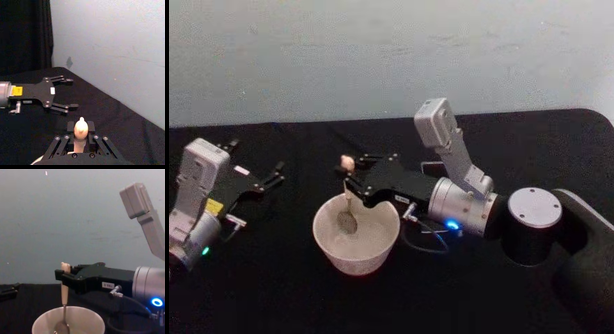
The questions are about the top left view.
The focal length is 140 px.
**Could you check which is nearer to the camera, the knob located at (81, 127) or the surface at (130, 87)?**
The knob located at (81, 127).

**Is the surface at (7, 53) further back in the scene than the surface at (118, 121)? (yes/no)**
Yes.

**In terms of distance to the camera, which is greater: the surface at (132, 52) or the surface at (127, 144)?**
The surface at (132, 52).

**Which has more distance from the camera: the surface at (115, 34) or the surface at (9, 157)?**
The surface at (115, 34).

